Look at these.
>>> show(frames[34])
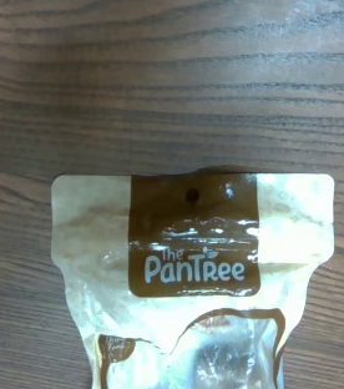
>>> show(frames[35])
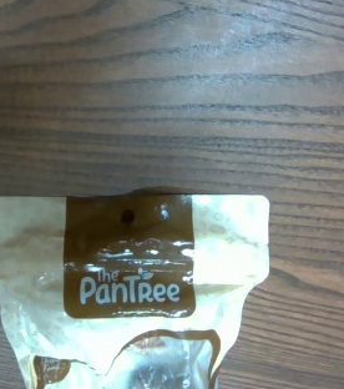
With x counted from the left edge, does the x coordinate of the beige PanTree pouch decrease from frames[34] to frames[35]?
yes
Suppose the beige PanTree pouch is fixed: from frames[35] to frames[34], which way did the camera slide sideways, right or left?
left
